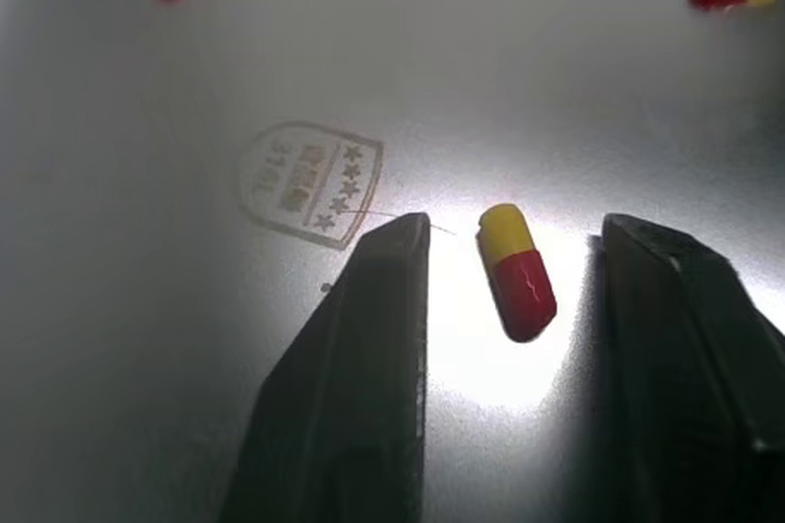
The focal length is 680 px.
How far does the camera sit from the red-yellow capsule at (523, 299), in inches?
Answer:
approximately 3.8 inches
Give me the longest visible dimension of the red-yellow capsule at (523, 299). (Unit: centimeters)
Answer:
approximately 2.0 centimeters
